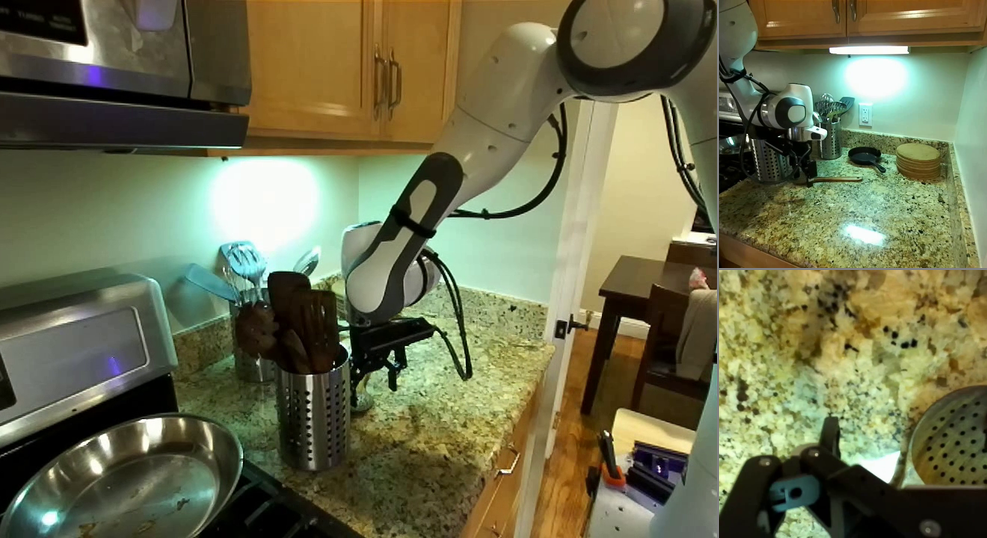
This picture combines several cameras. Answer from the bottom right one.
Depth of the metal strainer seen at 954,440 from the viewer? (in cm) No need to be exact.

17 centimeters.

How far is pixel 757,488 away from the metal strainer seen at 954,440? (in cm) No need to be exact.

12 centimeters.

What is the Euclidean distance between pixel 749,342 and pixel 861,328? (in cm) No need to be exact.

7 centimeters.

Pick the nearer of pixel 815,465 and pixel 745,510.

Pixel 745,510.

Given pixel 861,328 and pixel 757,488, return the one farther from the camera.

Pixel 861,328.

